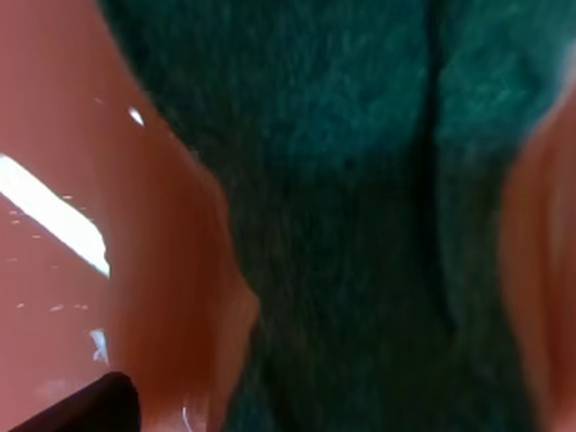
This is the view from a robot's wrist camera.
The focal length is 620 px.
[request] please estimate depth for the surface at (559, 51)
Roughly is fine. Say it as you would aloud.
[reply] three inches
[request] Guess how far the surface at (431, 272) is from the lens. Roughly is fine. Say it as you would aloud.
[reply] three inches
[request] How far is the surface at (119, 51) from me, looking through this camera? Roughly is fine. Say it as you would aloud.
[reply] three inches
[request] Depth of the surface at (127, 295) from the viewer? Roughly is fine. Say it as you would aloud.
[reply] four inches
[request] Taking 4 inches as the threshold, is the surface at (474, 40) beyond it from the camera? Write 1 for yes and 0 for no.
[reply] 0
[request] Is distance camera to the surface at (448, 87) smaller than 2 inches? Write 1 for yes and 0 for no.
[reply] 0
